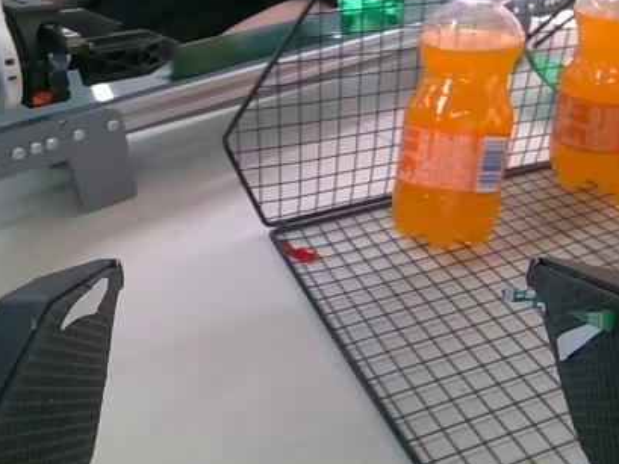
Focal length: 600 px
**Estimate the camera's range to the surface at x=347, y=307. Measure in inches. Tell me briefly.**
About 12.6 inches from the camera.

**For this image, is the camera closer to the surface at x=191, y=334 or not, when compared with the surface at x=606, y=174?**
Yes

**Between the surface at x=304, y=443 and the surface at x=604, y=159, what's closest to the camera? Answer in a sentence.**
It looks like the surface at x=304, y=443 is nearer.

